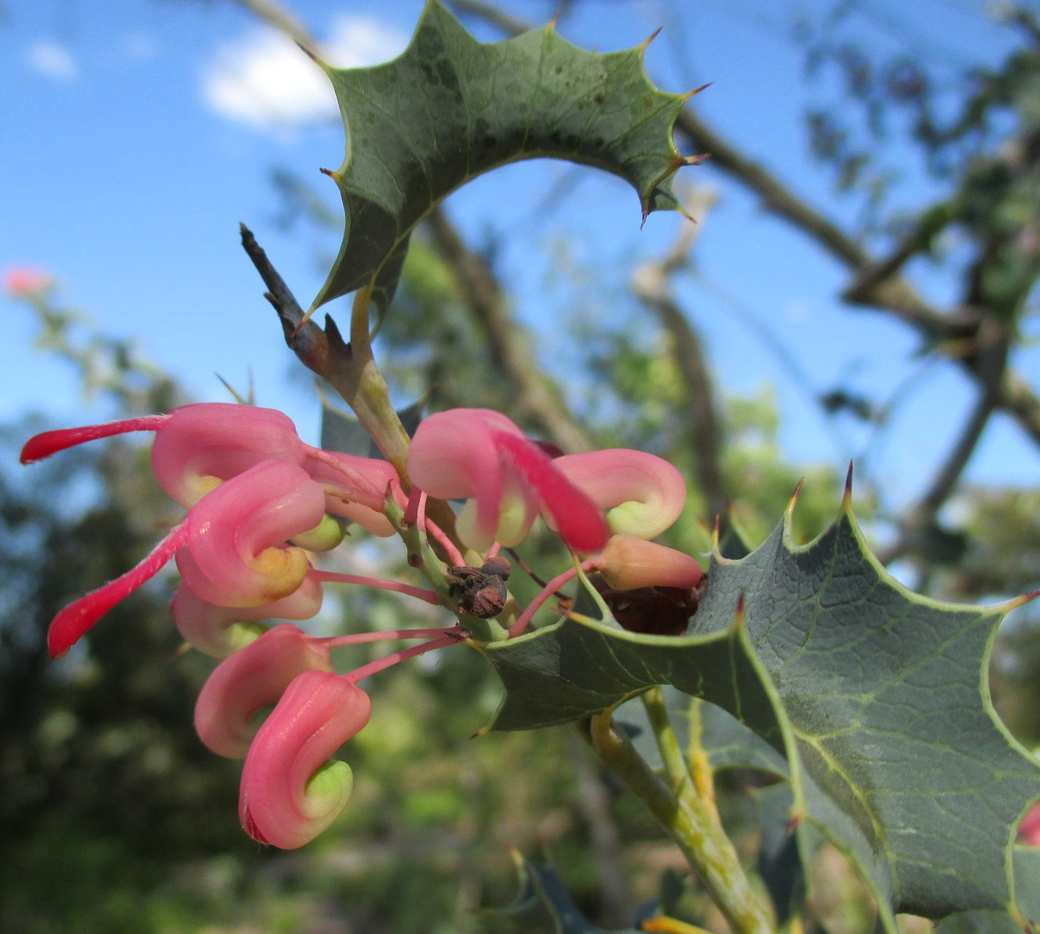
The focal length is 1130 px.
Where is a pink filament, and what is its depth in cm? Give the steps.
Position in the image: (84, 435)
Endpoints: (22, 450), (168, 416)
Span in pixels = √((168 - 22)² + (450 - 416)²) = 150 px
True span ≈ 1.1 cm
Depth = focal length · true span / span in pixels = 1130 · 1.1 / 150 = 8.3 cm
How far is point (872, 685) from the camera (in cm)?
7.1
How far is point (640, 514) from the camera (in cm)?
8.3
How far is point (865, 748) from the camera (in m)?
0.072
